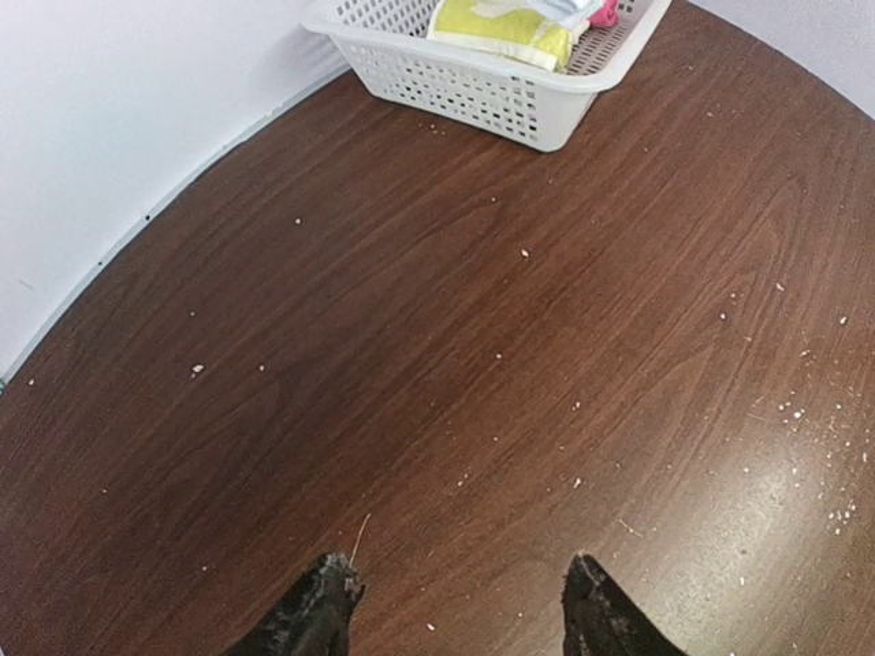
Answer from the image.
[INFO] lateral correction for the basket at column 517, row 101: Right
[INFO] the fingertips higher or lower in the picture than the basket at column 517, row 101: Lower
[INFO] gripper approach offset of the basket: 27.6 centimeters
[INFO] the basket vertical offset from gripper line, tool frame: Up by 12.1 centimeters
